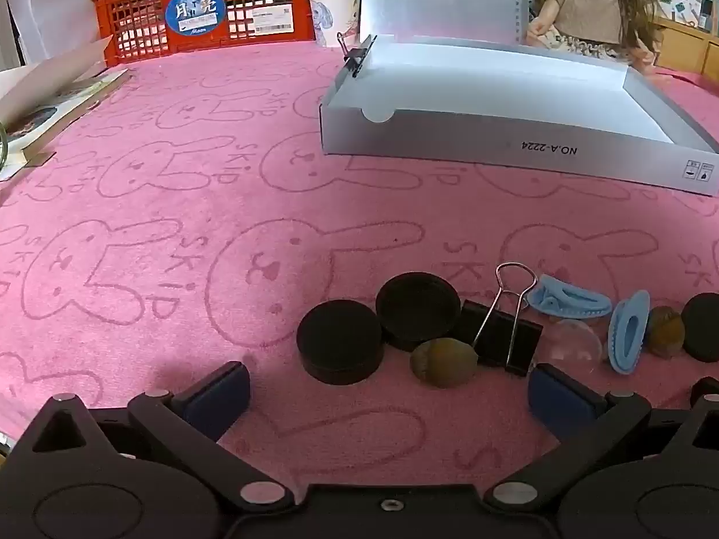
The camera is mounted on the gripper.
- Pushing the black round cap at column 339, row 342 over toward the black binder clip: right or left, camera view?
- right
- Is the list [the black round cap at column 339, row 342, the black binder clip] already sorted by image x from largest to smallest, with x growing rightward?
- no
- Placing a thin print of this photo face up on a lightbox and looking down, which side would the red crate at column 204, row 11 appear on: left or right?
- left
